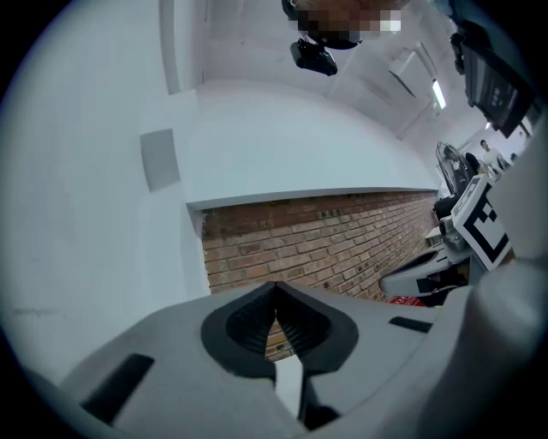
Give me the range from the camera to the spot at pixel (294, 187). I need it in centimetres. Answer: 65.4 centimetres.
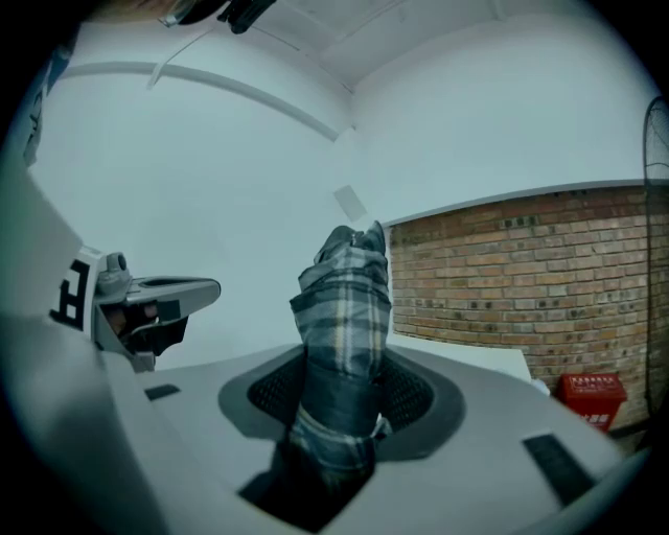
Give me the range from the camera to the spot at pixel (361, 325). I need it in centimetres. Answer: 8.4 centimetres.
